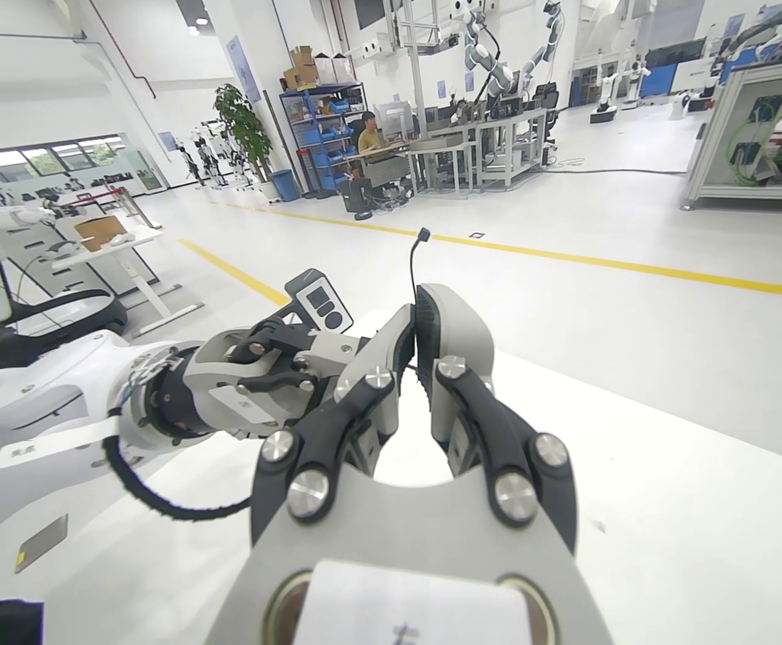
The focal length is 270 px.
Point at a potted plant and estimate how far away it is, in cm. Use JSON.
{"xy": [232, 104], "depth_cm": 449.6}
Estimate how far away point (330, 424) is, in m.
0.073
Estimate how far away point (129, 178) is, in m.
5.459
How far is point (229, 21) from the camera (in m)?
3.949
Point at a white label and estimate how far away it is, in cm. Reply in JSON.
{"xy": [354, 603], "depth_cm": 4.3}
